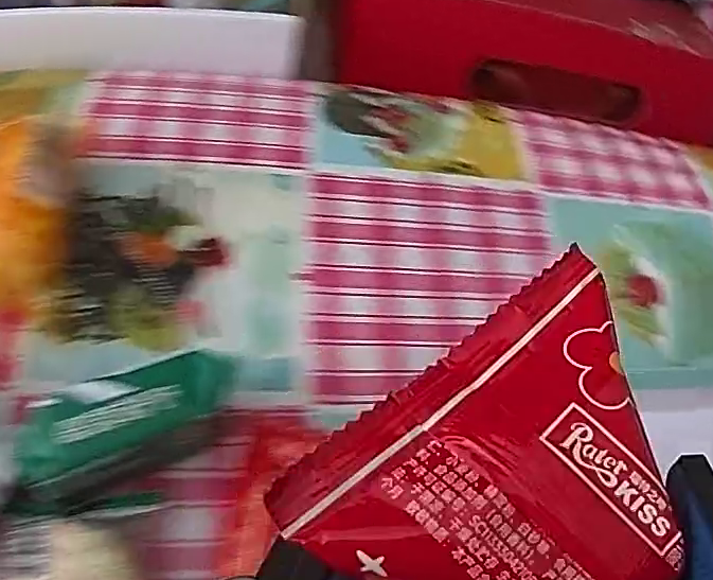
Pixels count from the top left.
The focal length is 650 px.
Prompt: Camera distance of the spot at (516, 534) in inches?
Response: Approximately 3.4 in.

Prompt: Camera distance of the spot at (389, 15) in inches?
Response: Approximately 16.5 in.

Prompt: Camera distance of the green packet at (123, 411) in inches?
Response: Approximately 7.8 in.

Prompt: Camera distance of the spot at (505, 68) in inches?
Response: Approximately 17.7 in.

